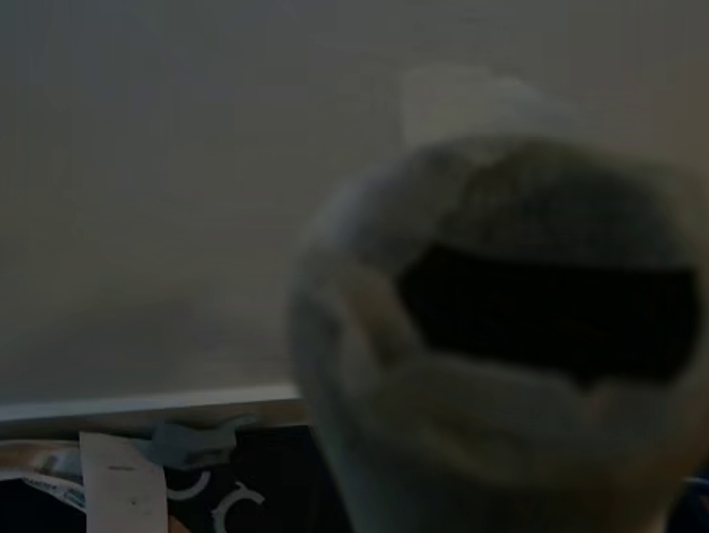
Depth estimate for the surface at [198, 137], please. No need to be exact. Spell it out.
=> Forty-three centimetres.
Not the pixel distance, the real one: how far is the surface at [276, 313] from the pale grey tube handle at [525, 383]? No need to be exact. Spell it out.
=> Fifty-five centimetres.
distance camera the surface at [704, 108]
No need to be exact. Spell it out.
=> Forty-six centimetres.
Check whether the distance from the camera to the pale grey tube handle at [525, 383] exceeds 6 centimetres. Reply YES or NO.
=> YES.
Give me the depth of the surface at [82, 356]. No need to be exact. Spell it out.
=> Sixty-eight centimetres.
What is the depth value of the surface at [276, 313]? No need to be exact. Spell it out.
=> Sixty-five centimetres.
